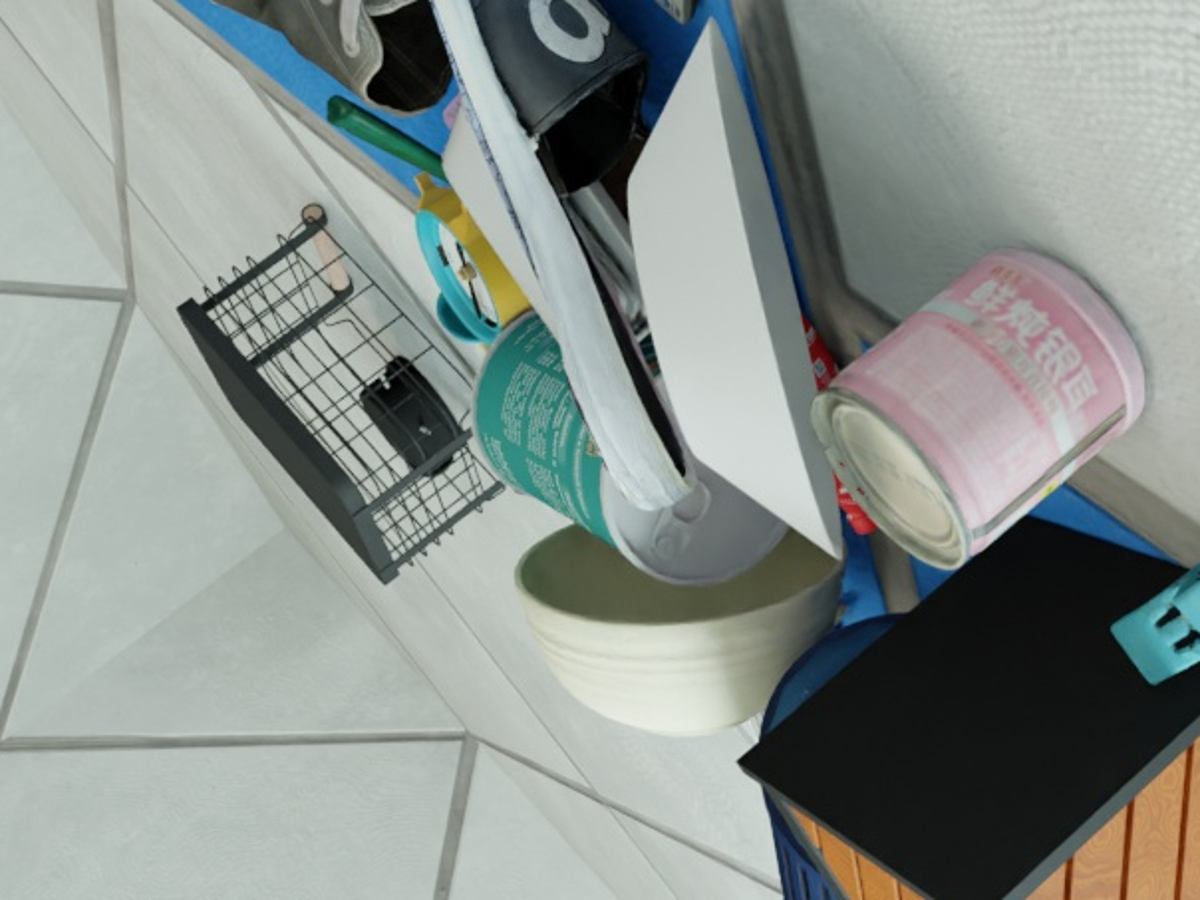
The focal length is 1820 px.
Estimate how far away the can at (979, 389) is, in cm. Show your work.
Edge pixels: (858, 503), (1110, 302)
Actual span ≈ 9.5 cm
Span in pixels = √((1110 - 858)² + (503 - 302)²) = 322 px
Distance from the camera = focal length × actual span / span in pixels = 1820 × 9.5 / 322 = 53.7 cm
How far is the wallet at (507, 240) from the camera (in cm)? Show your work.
Edge pixels: (447, 107), (643, 331)
Actual span ≈ 12.4 cm
Span in pixels = √((643 - 447)² + (331 - 107)²) = 298 px
Distance from the camera = focal length × actual span / span in pixels = 1820 × 12.4 / 298 = 75.7 cm
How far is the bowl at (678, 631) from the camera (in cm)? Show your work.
Edge pixels: (516, 592), (839, 600)
Actual span ≈ 14.8 cm
Span in pixels = √((839 - 516)² + (600 - 592)²) = 323 px
Distance from the camera = focal length × actual span / span in pixels = 1820 × 14.8 / 323 = 83.4 cm
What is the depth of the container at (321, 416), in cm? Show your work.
Edge pixels: (244, 267), (459, 523)
Actual span ≈ 23.9 cm
Span in pixels = √((459 - 244)² + (523 - 267)²) = 334 px
Distance from the camera = focal length × actual span / span in pixels = 1820 × 23.9 / 334 = 130.2 cm
